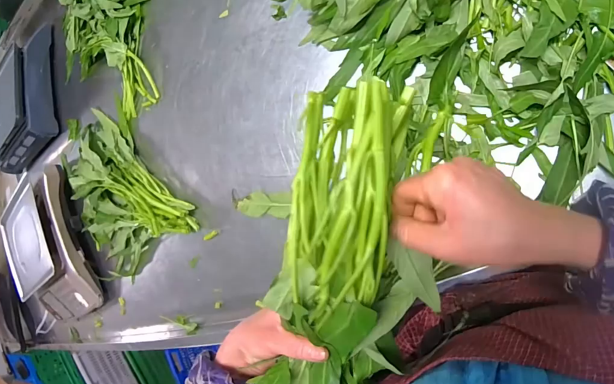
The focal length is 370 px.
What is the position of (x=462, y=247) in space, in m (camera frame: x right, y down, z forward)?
(0.095, 0.035, 0.212)

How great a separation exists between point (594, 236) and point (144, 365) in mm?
1812

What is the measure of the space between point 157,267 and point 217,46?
0.407 metres

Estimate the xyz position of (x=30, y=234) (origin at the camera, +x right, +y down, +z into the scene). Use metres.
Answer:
(-0.651, 0.113, 0.688)

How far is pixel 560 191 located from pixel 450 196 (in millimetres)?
252

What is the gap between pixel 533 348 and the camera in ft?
0.661

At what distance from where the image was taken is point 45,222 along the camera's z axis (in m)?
0.680

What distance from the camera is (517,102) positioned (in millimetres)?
364

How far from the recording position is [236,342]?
1.052 feet

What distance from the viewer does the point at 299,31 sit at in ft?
1.592

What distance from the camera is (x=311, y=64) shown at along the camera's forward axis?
480 mm

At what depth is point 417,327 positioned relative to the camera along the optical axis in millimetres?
372

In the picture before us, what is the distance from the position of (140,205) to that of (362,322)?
1.571ft

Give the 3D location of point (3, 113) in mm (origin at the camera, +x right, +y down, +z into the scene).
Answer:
(-758, -172, 674)

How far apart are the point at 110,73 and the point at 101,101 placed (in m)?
0.065

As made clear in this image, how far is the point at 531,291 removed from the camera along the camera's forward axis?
0.311 meters

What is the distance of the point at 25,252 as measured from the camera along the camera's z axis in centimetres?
71.2
